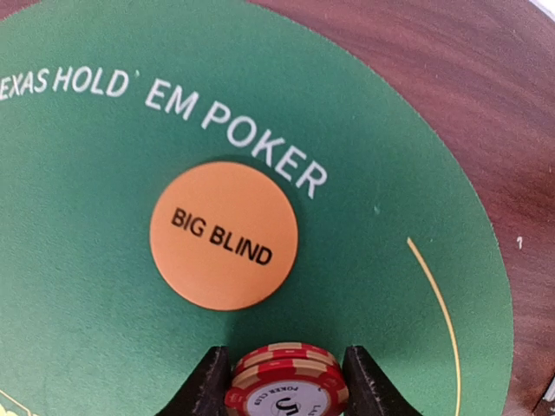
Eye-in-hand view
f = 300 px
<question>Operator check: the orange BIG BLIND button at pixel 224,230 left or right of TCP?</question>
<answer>left</answer>
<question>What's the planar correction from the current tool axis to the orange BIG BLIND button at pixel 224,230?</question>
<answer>left by 20 mm / up by 42 mm</answer>
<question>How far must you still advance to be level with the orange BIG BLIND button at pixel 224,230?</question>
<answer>around 20 mm</answer>
